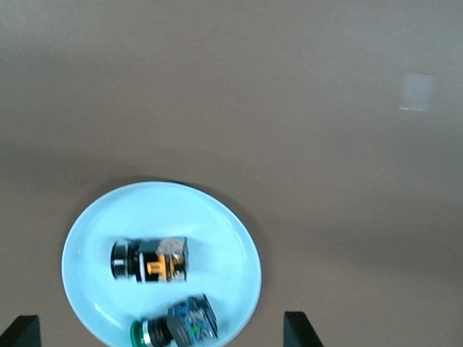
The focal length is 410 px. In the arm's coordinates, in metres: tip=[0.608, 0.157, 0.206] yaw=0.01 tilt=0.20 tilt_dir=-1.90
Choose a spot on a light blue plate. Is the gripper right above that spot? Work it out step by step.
Light blue plate: at (146, 209)
Where the gripper would land: (195, 168)
Gap right in the picture: about -0.045 m
Gap up in the picture: about -0.039 m
Picture right, in the arm's axes = (cos(yaw), sin(yaw)) = (cos(0.01), sin(0.01)) = (1.000, 0.010)
Picture up, in the arm's axes = (-sin(yaw), cos(yaw)) = (-0.010, 1.000)
Move = gap right * picture right + gap up * picture up = -0.045 * (1.000, 0.010) + (-0.039) * (-0.010, 1.000) = (-0.045, -0.039) m
Target = tip + move = (0.608, 0.157) + (-0.045, -0.039) = (0.563, 0.118) m
Distance to move = sqrt((-0.045)^2 + (-0.039)^2) = 0.060 m
Lined up (within 0.02 m)? 0.060 >= 0.02, so no
